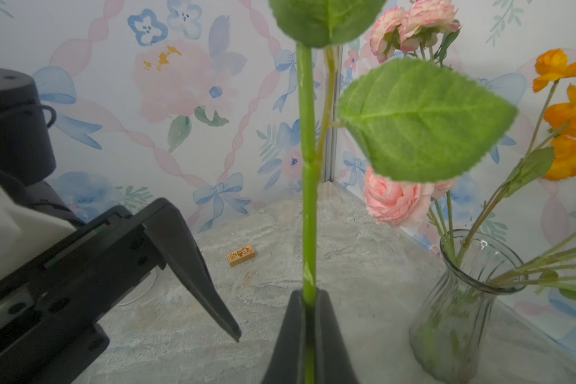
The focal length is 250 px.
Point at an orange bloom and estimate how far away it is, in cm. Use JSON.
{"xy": [554, 68], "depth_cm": 26.2}
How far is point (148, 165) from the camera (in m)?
0.584
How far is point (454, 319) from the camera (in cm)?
36.5
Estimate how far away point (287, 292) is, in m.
0.521
